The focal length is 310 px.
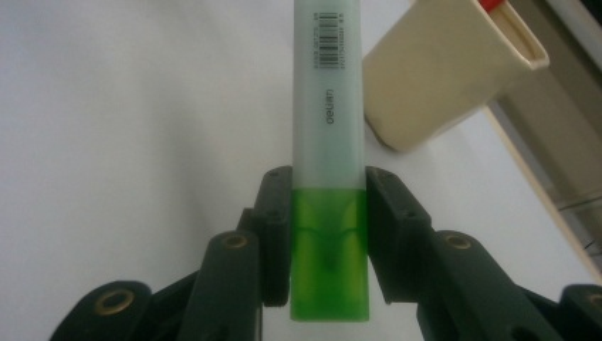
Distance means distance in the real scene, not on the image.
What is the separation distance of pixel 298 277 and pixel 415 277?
0.03 meters

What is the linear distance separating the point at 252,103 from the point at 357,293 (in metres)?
0.16

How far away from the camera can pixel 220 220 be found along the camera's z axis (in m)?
0.16

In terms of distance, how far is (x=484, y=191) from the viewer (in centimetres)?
31.9

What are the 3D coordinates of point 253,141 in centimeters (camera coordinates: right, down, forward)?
(-2.9, -1.8, 19.2)

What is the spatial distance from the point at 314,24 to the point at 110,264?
12.2cm

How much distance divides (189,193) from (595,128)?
1.63 m

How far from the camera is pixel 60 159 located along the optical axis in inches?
5.26

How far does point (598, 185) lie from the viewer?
50.07 inches

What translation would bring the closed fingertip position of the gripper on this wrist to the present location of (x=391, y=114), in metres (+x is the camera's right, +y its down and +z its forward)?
(0.062, -0.050, 0.127)

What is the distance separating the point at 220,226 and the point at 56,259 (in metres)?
0.07

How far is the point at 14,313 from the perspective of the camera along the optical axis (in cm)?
10.7

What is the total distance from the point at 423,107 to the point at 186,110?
0.521 feet

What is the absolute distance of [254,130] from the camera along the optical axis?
197 mm

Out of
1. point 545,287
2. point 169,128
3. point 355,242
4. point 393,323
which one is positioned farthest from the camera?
point 545,287

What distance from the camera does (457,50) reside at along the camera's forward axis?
0.628 ft

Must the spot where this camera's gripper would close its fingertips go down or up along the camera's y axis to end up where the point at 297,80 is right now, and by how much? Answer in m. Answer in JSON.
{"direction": "up", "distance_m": 0.033}

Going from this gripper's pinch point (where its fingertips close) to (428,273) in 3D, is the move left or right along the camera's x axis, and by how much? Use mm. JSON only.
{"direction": "right", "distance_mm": 18}

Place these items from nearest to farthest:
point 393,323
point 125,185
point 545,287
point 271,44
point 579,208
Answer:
point 125,185 < point 393,323 < point 271,44 < point 545,287 < point 579,208

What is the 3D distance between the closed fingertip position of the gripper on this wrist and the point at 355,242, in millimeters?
37

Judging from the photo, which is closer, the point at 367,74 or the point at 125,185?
the point at 125,185

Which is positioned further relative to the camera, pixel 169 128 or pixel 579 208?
pixel 579 208

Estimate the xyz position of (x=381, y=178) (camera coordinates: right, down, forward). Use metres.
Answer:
(0.022, 0.002, 0.085)

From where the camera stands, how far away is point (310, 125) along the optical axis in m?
0.08

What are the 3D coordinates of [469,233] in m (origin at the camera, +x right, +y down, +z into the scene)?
(0.149, 0.056, 0.271)

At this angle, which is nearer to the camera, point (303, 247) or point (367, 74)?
point (303, 247)

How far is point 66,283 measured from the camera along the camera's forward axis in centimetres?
11.7
